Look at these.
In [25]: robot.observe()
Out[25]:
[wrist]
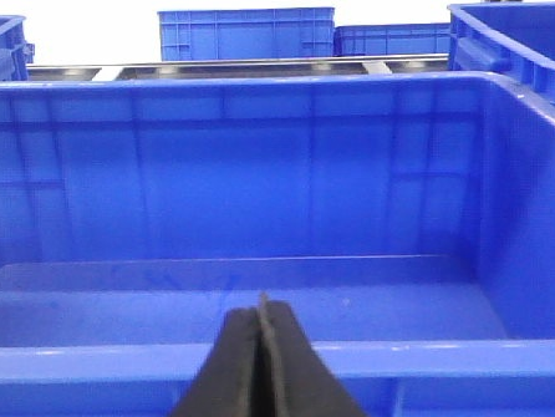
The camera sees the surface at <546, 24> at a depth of 79.1 cm.
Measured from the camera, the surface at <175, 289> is 49.5 cm away.
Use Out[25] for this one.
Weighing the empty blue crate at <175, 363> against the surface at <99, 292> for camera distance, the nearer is the empty blue crate at <175, 363>.
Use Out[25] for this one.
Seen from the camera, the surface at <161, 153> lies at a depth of 48.6 cm.
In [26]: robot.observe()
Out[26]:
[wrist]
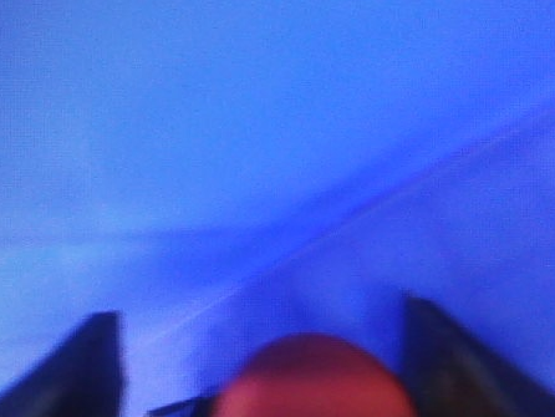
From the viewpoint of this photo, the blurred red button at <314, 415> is 10.4 cm away.
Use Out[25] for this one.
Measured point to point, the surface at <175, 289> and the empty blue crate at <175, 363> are 31.2 cm apart.
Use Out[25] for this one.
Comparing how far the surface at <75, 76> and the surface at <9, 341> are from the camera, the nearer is the surface at <9, 341>.
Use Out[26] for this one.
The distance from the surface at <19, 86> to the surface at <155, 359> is 15.2 cm.
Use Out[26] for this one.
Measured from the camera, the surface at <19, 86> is 6.6 cm away.
